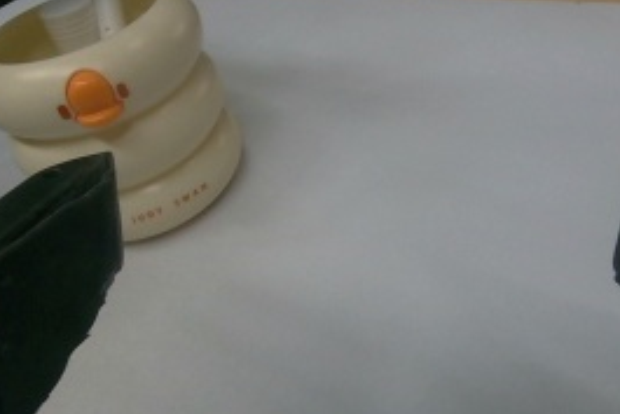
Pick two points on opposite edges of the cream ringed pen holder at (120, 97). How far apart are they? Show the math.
Actual size: about 9.4 cm
Opposite edges: (13, 150), (218, 79)
Apparent size = sqrt((218 - 13)^2 + (150 - 79)^2) = 217 px
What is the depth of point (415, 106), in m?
0.29
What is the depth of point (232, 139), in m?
0.26
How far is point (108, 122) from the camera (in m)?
0.20
